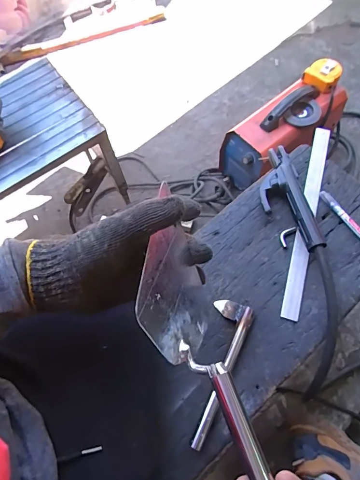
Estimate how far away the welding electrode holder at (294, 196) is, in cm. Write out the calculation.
Endpoints: (269, 150), (311, 252)
Physical span: about 17.7 cm
Apparent span = sqrt((311 - 269)^2 + (252 - 150)^2) = 110 px
Focal length: about 330 px
Distance from the camera = focal length * physical span / apparent span = 330 * 17.7 / 110 = 53.1 cm
